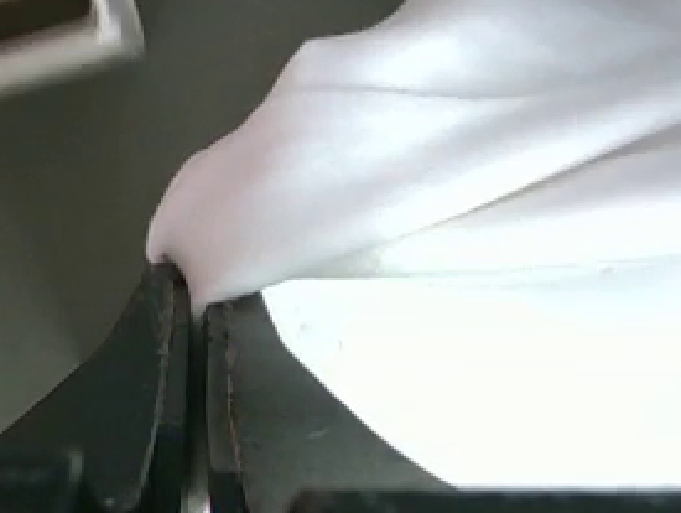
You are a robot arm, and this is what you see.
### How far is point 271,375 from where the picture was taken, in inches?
3.9 inches

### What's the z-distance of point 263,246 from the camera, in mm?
135 millimeters

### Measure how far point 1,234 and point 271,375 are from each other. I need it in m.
0.251 meters

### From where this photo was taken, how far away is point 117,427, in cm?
8.4 centimeters

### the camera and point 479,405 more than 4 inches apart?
yes

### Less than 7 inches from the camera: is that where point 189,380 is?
yes

